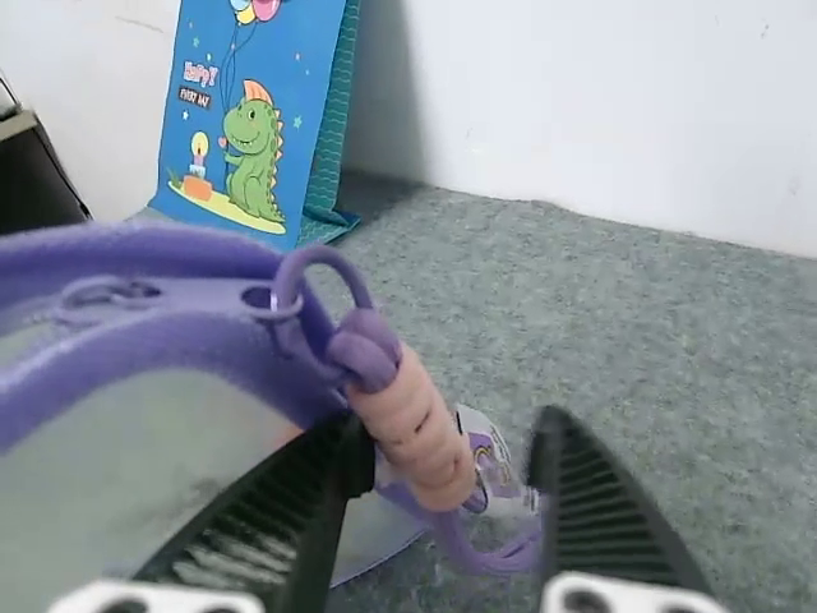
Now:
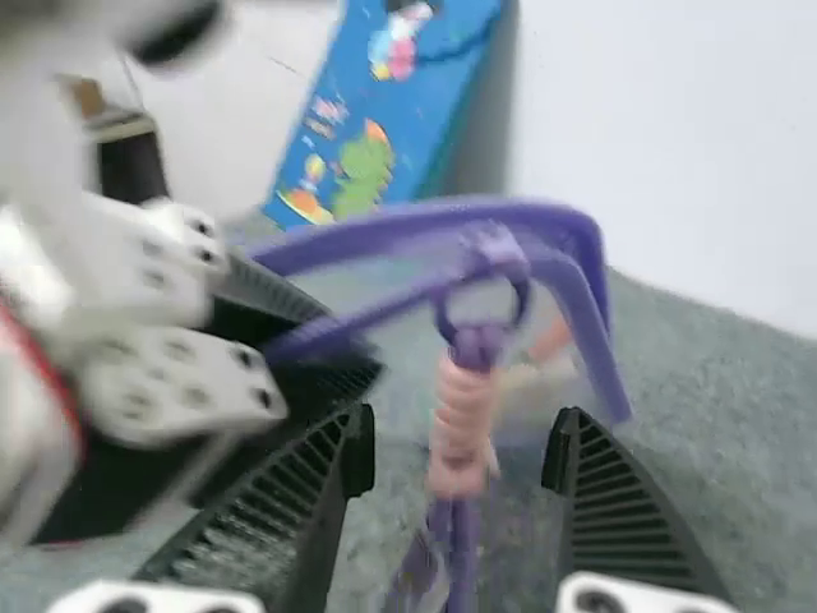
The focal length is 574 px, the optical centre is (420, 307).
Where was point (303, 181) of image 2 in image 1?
[193, 166]
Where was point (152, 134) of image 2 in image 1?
[34, 129]
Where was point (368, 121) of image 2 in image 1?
[246, 82]
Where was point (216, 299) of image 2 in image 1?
out of view
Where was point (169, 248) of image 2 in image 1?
out of view
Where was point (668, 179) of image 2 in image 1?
[601, 94]
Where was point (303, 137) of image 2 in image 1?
[181, 113]
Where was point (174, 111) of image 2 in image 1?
[48, 99]
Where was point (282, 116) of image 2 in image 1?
[161, 86]
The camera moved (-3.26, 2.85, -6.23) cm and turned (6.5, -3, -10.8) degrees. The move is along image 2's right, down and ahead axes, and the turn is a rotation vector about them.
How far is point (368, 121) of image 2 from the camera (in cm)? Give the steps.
In image 1: (246, 82)
Lens distortion: small
With the camera's turn undone = (246, 82) rotated by (-6.5, 3, 10.8) degrees = (321, 132)
Disparity in x = 321 − 368 = -47 px
Pixels from centre = 321 − 420 = -99 px
Depth = (focal length × move right − pixels from centre × move ahead) / disparity = (574 × (-3.26) − (-99) × (-6.23)) / (-47) = (-1871.24 − 616.77) / (-47) = -2488.01 / (-47) = 52.9 cm
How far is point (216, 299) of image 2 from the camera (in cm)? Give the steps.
In image 1: out of view, so can't triangulate
Estimated depth ≈ 13.2 cm
